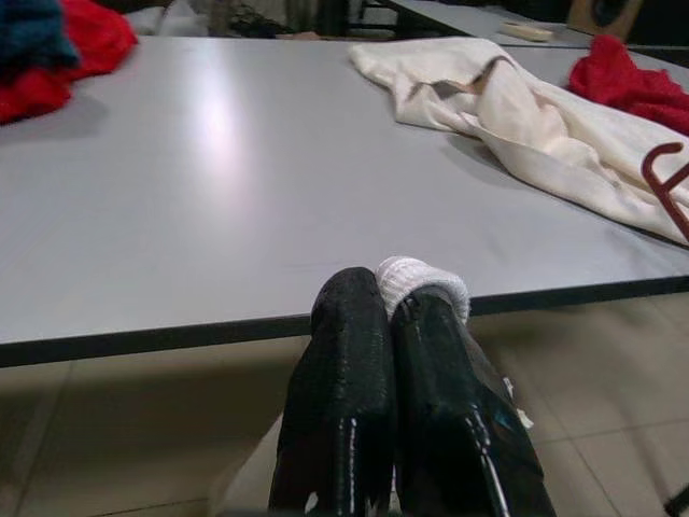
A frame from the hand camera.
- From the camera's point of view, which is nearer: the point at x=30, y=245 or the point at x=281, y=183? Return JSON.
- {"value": "point at x=30, y=245"}
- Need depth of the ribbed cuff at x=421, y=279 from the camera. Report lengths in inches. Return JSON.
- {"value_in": 3.3}
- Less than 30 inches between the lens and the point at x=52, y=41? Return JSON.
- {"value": true}
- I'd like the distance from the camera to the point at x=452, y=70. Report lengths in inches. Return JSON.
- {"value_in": 22.2}
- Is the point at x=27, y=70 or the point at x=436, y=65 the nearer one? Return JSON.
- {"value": "point at x=27, y=70"}
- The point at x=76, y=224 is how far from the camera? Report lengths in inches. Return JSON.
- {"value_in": 10.5}
